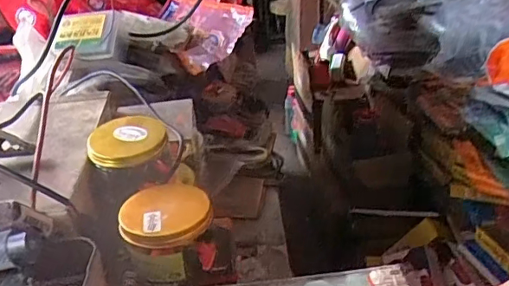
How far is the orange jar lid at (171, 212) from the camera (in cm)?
47.3
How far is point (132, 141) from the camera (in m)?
0.535
